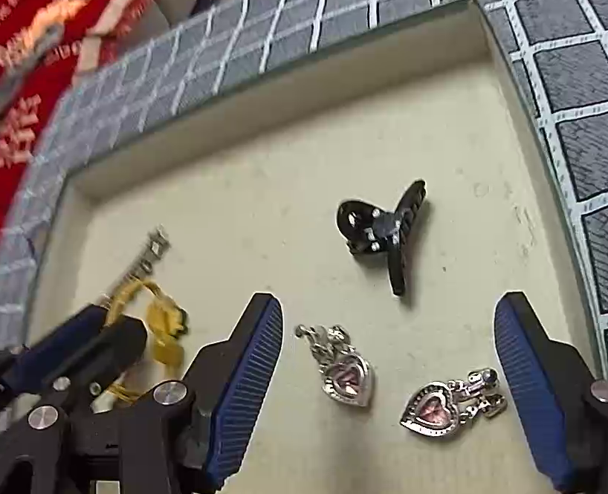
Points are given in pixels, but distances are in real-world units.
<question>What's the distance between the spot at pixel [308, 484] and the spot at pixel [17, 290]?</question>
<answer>12.8 inches</answer>
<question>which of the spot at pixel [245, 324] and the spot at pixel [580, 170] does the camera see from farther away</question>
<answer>the spot at pixel [580, 170]</answer>
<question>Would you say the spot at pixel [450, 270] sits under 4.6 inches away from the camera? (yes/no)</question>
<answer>no</answer>
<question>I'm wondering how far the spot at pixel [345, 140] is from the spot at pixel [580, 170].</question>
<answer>4.2 inches</answer>
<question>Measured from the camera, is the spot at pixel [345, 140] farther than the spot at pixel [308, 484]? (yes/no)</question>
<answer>yes</answer>
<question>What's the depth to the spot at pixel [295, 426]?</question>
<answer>6.4 inches</answer>
